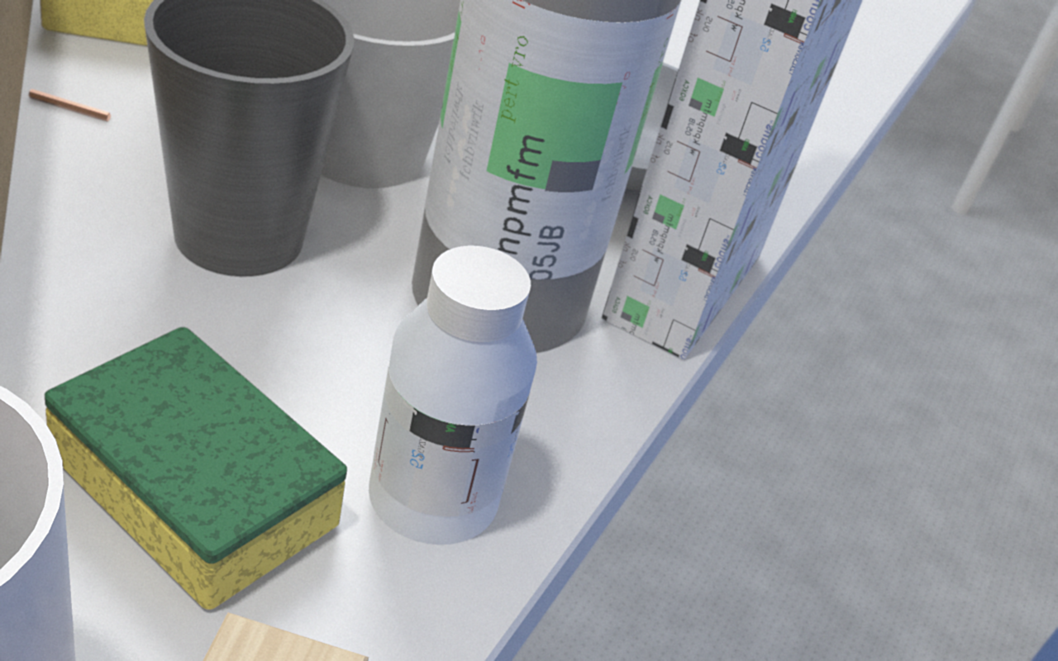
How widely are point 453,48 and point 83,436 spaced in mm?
186

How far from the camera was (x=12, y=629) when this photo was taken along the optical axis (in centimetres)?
27.1

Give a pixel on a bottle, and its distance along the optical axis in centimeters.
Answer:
(454, 399), 38.3 centimeters

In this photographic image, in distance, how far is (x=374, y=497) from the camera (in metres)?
0.43

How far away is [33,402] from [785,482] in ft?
4.13

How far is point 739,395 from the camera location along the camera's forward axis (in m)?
1.69

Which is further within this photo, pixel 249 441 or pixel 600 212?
pixel 600 212

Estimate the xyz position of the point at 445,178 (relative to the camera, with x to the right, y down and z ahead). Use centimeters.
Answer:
(-3.1, -5.7, 47.3)

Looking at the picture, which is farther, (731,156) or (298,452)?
(731,156)

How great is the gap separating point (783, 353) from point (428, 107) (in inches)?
51.14

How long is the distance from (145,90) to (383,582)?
11.85 inches

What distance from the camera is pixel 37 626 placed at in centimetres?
28.2

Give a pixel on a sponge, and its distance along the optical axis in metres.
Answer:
(196,463), 0.395 metres

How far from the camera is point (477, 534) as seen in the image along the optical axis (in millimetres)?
434

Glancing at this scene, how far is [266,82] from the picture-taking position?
1.445 ft

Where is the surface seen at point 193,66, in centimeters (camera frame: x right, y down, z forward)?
(-11.7, -9.2, 43.9)

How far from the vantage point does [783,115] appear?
1.514 ft

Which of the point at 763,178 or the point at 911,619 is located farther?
the point at 911,619

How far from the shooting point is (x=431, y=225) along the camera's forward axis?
19.38 inches
